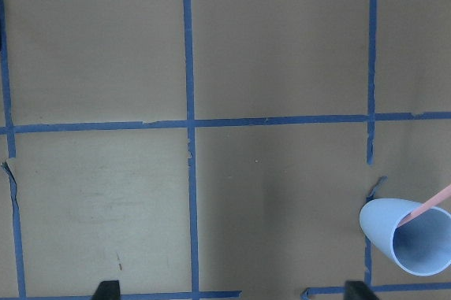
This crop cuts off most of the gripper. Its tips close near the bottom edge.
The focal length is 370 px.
the cup at column 408, row 237 left or right of hand:
right
end effector to the cup at column 408, row 237 axial (centimeters):
30
